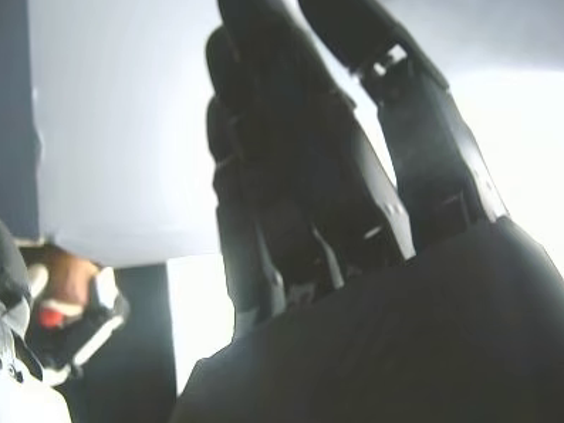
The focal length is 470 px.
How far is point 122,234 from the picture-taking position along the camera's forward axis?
22.9cm

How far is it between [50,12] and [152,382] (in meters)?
0.54

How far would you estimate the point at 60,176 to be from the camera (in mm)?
212

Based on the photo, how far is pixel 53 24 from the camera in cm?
21.6

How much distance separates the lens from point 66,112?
0.710 ft

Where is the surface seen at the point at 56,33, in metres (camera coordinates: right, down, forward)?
(-0.104, -0.082, 0.217)

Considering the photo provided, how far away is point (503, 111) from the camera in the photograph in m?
0.30

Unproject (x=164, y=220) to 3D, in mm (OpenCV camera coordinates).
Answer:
(-62, 5, 245)

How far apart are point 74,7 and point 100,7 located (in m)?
0.01

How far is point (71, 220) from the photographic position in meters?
0.21

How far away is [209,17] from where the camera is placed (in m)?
0.28

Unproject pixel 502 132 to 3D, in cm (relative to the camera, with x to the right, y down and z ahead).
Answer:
(13.9, -5.0, 29.8)

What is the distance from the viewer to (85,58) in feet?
0.74

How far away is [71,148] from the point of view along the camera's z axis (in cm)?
21.7
